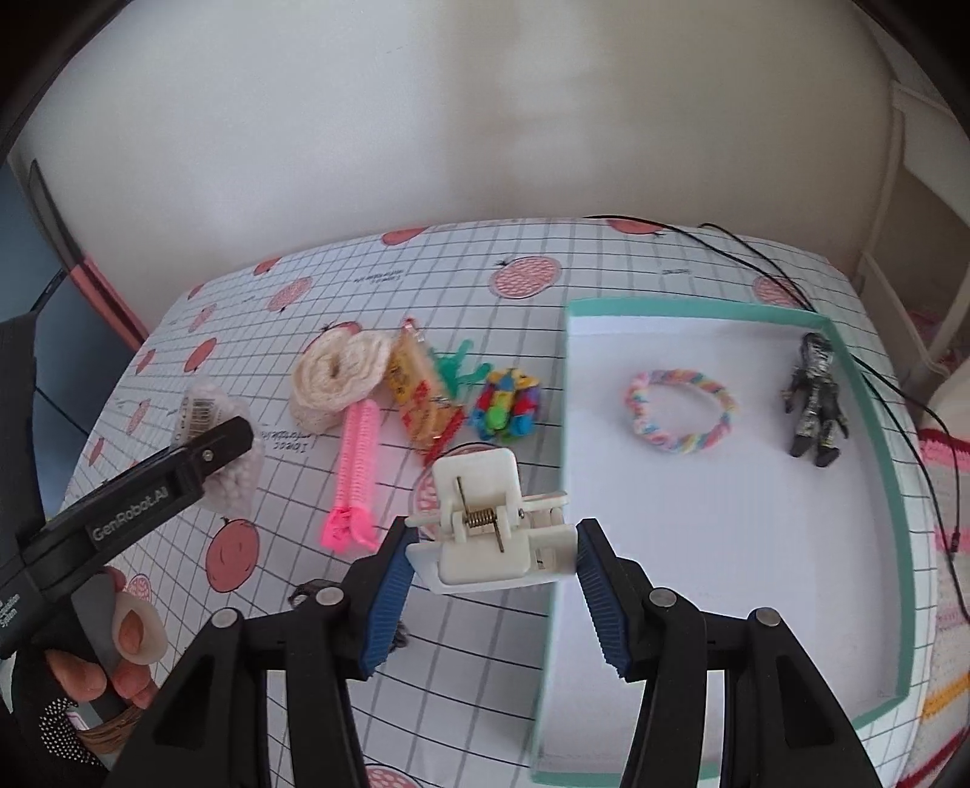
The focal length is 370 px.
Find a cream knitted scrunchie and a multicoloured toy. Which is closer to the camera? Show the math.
Cream knitted scrunchie: pixel (338, 370), depth ≈ 26.1 cm
Multicoloured toy: pixel (507, 408), depth ≈ 21.3 cm
Comparison: 21.3 < 26.1
Closer to the camera: multicoloured toy
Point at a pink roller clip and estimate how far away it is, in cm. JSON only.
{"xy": [348, 524], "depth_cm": 20.7}
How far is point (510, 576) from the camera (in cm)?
9.4
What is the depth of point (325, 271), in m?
0.438
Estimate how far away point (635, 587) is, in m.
0.078
